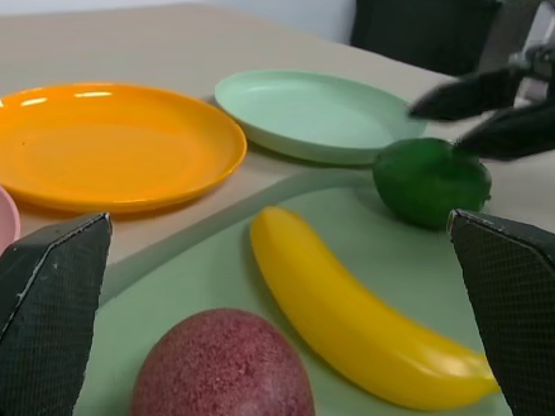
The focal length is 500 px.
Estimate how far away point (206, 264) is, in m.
0.26
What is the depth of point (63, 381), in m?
0.08
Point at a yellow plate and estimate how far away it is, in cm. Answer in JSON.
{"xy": [89, 146], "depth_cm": 36.9}
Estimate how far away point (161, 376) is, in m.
0.14
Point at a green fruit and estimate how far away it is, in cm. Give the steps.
Pixel: (426, 180)
Endpoints: (408, 222), (450, 145)
Size in pixels = √((450 − 408)² + (222 − 145)²) = 88 px
Actual size ≈ 5.3 cm
Depth = focal length × actual size / size in pixels = 500 × 5.3 / 88 = 30.1 cm
